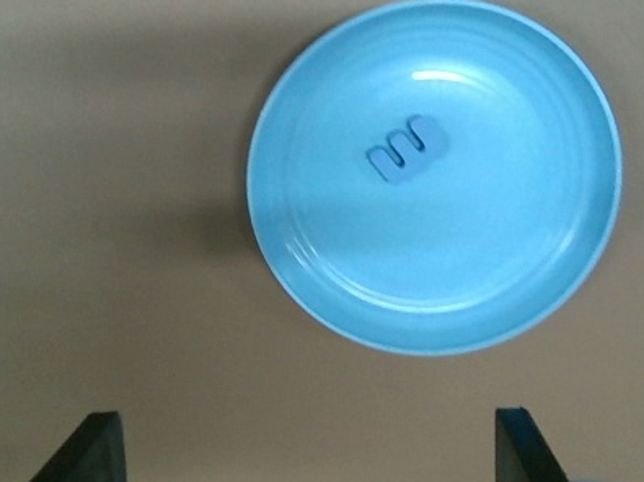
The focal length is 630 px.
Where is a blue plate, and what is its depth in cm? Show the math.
Position in the image: (481, 282)
Opposite edges: (247, 177), (621, 177)
Apparent size = 621 − 247 = 374 px
True size ≈ 19.5 cm
Distance from the camera = focal length × true size ÷ apparent size = 630 × 19.5 ÷ 374 = 32.8 cm
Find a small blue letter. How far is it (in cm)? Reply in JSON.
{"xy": [403, 148], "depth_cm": 33.9}
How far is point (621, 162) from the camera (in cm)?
32.3
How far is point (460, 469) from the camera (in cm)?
41.4
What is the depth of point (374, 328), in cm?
36.3
